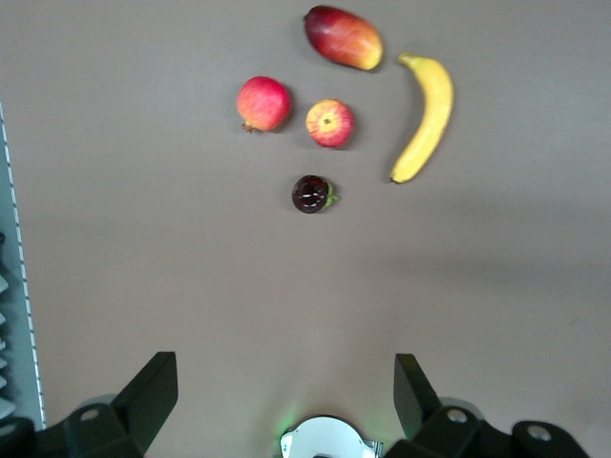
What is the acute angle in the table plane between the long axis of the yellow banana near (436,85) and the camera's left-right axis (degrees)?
89
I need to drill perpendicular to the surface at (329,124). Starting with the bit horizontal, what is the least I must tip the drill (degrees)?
88
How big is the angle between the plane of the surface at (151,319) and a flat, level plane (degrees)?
0
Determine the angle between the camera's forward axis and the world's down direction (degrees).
16
